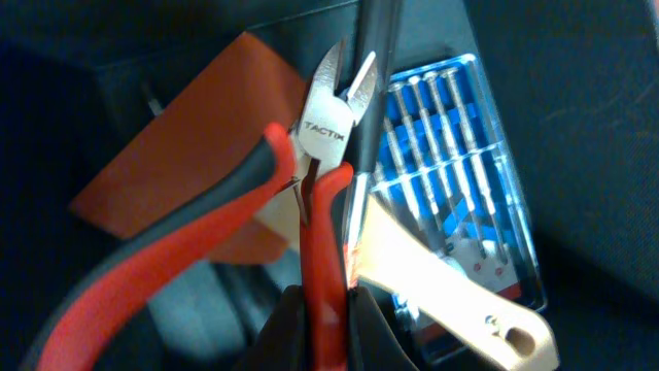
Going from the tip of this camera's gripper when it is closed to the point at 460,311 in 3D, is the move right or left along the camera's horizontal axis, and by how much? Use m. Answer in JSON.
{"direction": "right", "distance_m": 0.050}

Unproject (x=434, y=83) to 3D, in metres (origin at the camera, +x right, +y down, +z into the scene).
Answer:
(0.051, -0.051, 0.166)

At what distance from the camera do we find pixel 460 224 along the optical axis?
168mm

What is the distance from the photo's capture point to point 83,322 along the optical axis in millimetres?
72

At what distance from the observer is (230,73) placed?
133 mm

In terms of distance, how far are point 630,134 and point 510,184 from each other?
0.194ft

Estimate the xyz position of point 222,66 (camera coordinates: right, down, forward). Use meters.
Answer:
(-0.044, -0.048, 0.134)

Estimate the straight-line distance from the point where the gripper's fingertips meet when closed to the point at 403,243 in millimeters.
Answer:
45

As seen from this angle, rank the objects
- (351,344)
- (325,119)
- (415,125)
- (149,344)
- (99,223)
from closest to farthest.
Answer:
(351,344), (325,119), (99,223), (149,344), (415,125)

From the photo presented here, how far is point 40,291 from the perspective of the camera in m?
0.09

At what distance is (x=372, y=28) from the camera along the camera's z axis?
9.4cm

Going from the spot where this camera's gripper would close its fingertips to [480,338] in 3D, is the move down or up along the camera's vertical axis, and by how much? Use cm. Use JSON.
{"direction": "down", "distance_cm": 2.5}

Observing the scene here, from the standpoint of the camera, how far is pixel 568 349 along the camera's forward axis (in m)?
0.14

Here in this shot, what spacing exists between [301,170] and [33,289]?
78 mm

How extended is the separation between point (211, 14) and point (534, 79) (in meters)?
0.14

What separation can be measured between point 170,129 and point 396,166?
99 mm

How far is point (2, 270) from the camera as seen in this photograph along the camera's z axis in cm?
8.1

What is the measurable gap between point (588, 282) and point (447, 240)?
2.63 inches

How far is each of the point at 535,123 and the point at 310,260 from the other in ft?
0.43

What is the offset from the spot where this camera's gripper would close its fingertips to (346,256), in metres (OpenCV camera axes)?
(0.006, -0.011, 0.011)

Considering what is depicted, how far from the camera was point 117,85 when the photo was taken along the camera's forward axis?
13.6cm

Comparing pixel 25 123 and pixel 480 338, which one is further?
pixel 480 338

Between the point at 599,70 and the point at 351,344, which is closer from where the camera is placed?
the point at 351,344

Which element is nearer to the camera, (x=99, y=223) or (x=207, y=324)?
(x=99, y=223)

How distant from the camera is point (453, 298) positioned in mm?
128

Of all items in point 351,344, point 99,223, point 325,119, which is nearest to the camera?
point 351,344

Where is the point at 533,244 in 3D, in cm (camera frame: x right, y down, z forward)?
(10.7, 3.1, 17.6)
